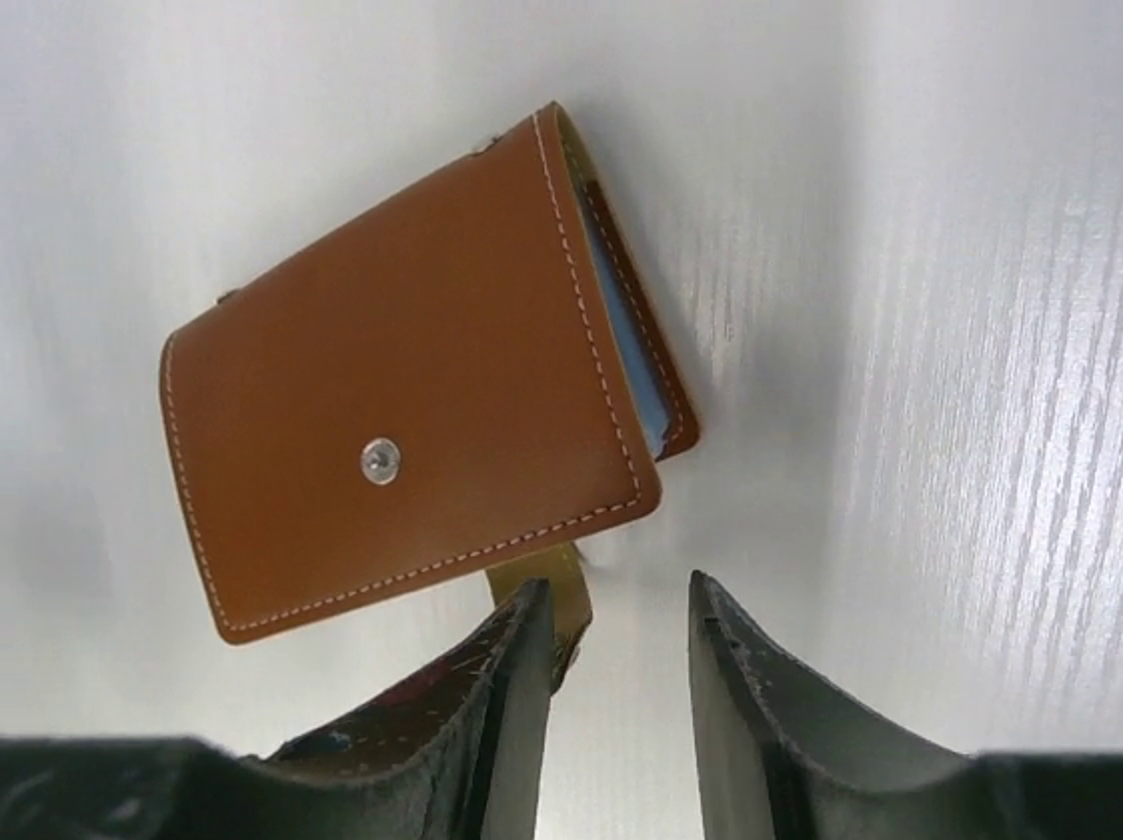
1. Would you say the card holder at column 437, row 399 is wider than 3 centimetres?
yep
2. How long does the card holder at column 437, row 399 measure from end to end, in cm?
11.0
